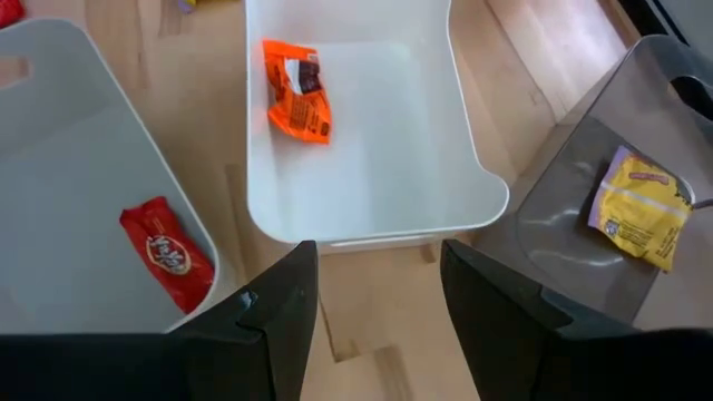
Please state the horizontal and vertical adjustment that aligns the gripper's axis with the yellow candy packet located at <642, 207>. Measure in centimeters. right by 20.2 centimeters; down by 4.4 centimeters
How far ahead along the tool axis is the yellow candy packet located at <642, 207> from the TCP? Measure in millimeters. approximately 152 millimeters
